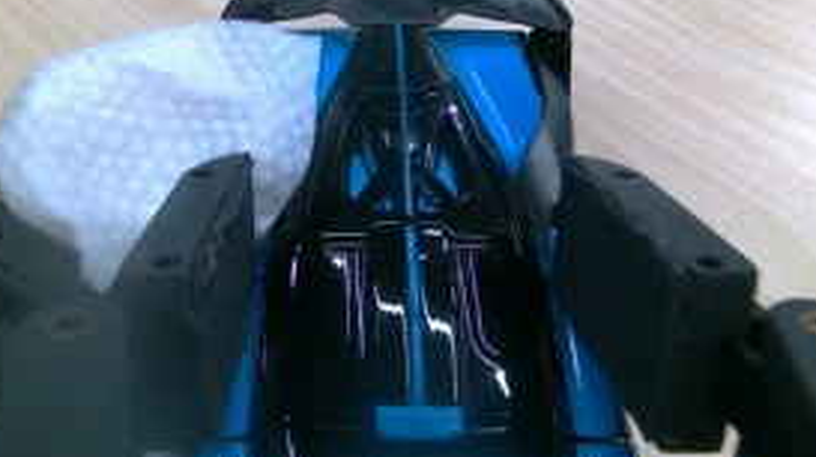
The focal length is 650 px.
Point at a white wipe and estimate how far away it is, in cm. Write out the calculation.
Location: (141, 106)
Opposite edges: (5, 199), (314, 88)
Size in the image = sqrt((314 - 5)^2 + (199 - 88)^2) = 328 px
Real size ≈ 5.6 cm
Depth = focal length * real size / size in the image = 650 * 5.6 / 328 = 11.1 cm
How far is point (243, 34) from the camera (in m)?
0.123
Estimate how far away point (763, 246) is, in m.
0.136
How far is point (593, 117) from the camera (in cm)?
15.5
